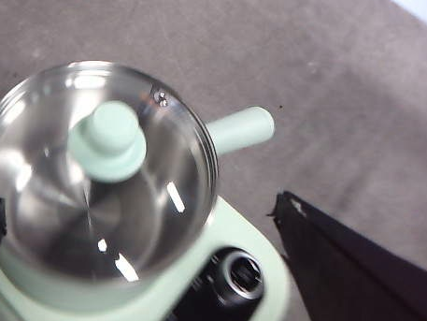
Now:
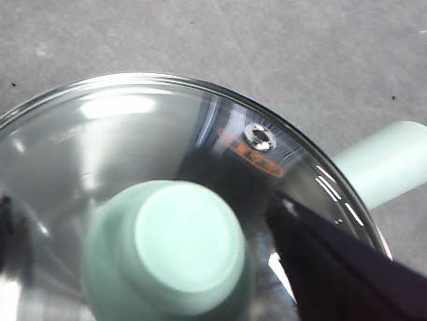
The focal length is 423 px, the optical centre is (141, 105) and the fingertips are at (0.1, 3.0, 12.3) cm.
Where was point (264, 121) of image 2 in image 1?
[166, 92]
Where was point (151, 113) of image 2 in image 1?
[108, 87]
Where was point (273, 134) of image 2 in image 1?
[169, 99]
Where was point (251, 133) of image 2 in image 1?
[158, 97]
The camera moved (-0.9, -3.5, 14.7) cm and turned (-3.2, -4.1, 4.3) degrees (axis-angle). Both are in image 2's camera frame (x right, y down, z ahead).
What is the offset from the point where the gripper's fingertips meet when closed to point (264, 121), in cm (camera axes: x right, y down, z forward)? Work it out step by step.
In image 1: (166, 92)
Lens distortion: small
Corrected for the turn = (166, 92) rotated by (3.2, 4.1, -4.3) degrees = (195, 65)
Parallax in x = 195 - 264 = -69 px
Pixels from centre = 195 - 141 = 54 px
Depth = (focal length * move right - pixels from centre * move ahead) / parallax = (423 * (-0.9) - 54 * 14.7) / (-69) = (-380.7 - 793.8) / (-69) = -1174.5 / (-69) = 17.0 cm
Right of the camera = (x - centre x) * depth / focal length = (264 - 141) * 17.0 / 423 = 4.9 cm
Down from the camera = (y - centre y) * depth / focal length = (121 - 105) * 17.0 / 423 = 0.6 cm
Offset = (right, down, depth) - fingertips = (4.9, 0.6, 17.0) - (0.1, 3.0, 12.3) = (4.8, -2.4, 4.7) cm
Would closing now pinch that exact spot? no
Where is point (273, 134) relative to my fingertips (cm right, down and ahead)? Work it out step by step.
In image 1: (169, 99)
Lens distortion: small
Corrected for the turn = (169, 99) rotated by (3.2, 4.1, -4.3) degrees = (198, 72)
Parallax in x = 198 - 273 = -75 px
Pixels from centre = 198 - 141 = 57 px
Depth = (focal length * move right - pixels from centre * move ahead) / parallax = (423 * (-0.9) - 57 * 14.7) / (-75) = (-380.7 - 837.9) / (-75) = -1218.6 / (-75) = 16.2 cm
Right of the camera = (x - centre x) * depth / focal length = (273 - 141) * 16.2 / 423 = 5.1 cm
Down from the camera = (y - centre y) * depth / focal length = (134 - 105) * 16.2 / 423 = 1.1 cm
Offset = (right, down, depth) - fingertips = (5.1, 1.1, 16.2) - (0.1, 3.0, 12.3) = (5.0, -1.9, 3.9) cm
Would closing now pinch that exact spot? no
